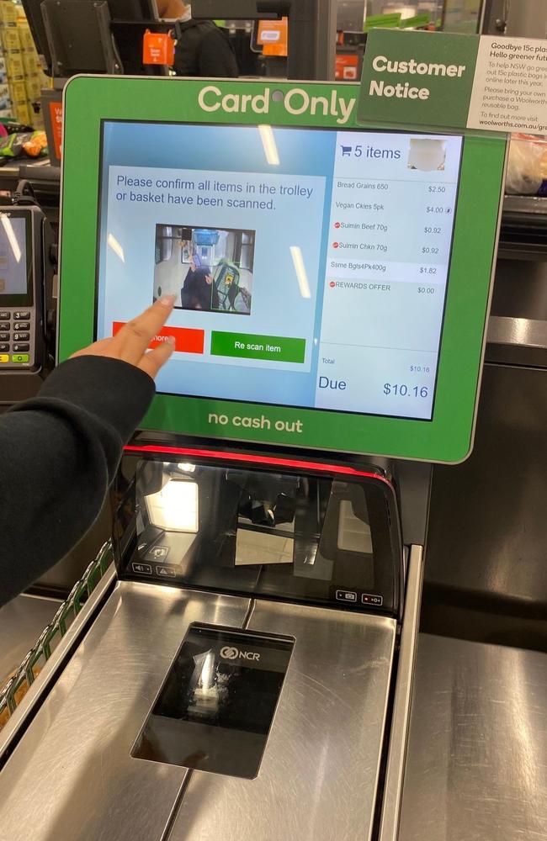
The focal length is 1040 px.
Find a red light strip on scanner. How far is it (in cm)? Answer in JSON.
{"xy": [257, 462], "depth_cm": 97.5}
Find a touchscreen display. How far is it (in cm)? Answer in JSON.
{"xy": [284, 260], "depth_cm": 94.2}
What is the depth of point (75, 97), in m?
0.963
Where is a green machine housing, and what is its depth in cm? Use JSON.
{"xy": [284, 113], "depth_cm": 92.5}
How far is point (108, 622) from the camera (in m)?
1.005
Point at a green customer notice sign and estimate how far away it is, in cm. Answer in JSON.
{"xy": [417, 78], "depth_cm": 89.4}
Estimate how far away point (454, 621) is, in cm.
126.2
